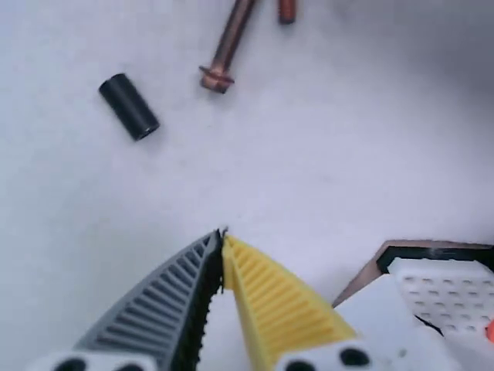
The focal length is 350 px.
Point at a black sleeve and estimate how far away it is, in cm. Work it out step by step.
Location: (129, 106)
Opposite edges: (116, 115), (142, 96)
Size in pixels = sqrt((142 - 116)^2 + (115 - 96)^2) = 32 px
Physical size: about 1.8 cm
Depth = focal length * physical size / size in pixels = 350 * 1.8 / 32 = 19.7 cm
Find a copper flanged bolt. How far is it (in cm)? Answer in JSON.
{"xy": [228, 47], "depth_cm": 18.2}
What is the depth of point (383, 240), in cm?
20.7
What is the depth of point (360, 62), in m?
0.184
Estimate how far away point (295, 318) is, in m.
0.090
